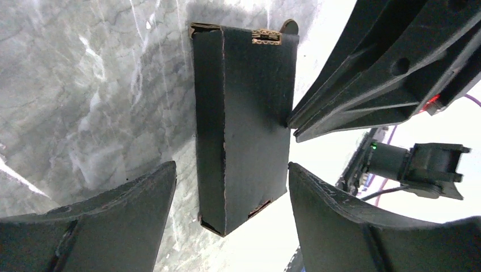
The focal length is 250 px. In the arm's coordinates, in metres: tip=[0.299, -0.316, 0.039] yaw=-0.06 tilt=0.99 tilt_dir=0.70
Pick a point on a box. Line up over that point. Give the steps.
Box: at (244, 59)
Going straight down, the gripper lands at: (229, 166)
Error right in the picture ≈ 0.009 m
Error up in the picture ≈ 0.063 m
Picture right, in the arm's axes = (cos(yaw), sin(yaw)) = (cos(-0.06), sin(-0.06)) = (0.998, -0.060)
Picture up, in the arm's axes = (-sin(yaw), cos(yaw)) = (0.060, 0.998)
Move = error right × picture right + error up × picture up = 0.009 × (0.998, -0.060) + 0.063 × (0.060, 0.998) = (0.013, 0.062) m
Target = tip + move = (0.299, -0.316) + (0.013, 0.062) = (0.312, -0.254) m
Length of the move = √(0.013² + 0.062²) = 0.063 m
Lined up before moving (within 0.02 m)? 0.063 ≥ 0.02, so no
